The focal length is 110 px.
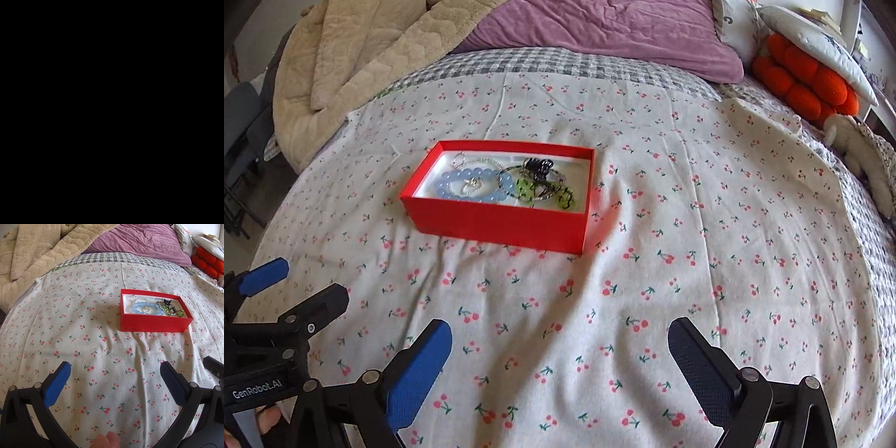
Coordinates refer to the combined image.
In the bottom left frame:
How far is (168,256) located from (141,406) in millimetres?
797

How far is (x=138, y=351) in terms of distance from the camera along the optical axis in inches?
8.69

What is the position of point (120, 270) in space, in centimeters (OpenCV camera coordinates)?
(3.2, -26.5, 36.7)

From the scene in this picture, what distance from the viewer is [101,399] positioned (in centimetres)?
16.3

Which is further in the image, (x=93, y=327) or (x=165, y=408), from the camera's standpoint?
(x=93, y=327)

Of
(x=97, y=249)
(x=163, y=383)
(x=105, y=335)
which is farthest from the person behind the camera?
(x=97, y=249)

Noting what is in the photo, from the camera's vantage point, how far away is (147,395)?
0.169 m

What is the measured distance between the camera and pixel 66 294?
0.307 meters

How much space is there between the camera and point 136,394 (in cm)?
17.1

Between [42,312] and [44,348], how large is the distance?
0.138 m

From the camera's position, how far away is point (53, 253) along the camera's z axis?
392 mm

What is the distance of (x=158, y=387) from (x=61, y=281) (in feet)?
1.572

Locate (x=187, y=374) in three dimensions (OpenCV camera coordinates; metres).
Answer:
(0.164, 0.087, 0.177)

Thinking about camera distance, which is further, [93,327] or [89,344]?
[93,327]

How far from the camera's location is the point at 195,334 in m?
0.242

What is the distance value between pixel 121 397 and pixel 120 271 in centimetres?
42.1

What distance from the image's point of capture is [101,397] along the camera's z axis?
166 millimetres

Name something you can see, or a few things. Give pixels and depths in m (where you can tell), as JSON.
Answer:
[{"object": "red box", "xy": [151, 325], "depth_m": 0.224}, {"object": "beige fleece blanket", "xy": [33, 253]}, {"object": "cherry-print sheet", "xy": [101, 361], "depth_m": 0.205}, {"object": "pale blue bead bracelet", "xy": [144, 307]}, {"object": "orange bobbled cushion", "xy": [211, 262]}, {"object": "purple quilt", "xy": [145, 242]}]
